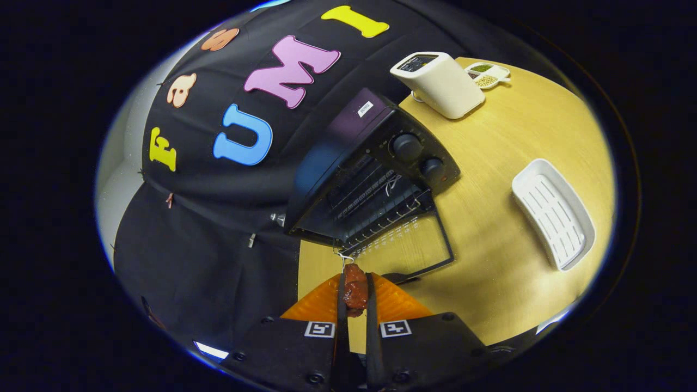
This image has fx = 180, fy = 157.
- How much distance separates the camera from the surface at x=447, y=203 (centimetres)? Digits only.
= 28.8
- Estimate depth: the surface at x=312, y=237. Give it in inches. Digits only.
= 15.0
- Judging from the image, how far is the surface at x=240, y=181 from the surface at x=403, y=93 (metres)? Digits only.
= 0.935
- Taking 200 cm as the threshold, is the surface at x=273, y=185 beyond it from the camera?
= no
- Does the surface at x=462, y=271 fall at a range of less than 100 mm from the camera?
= no
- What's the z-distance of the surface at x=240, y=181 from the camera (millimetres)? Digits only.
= 822
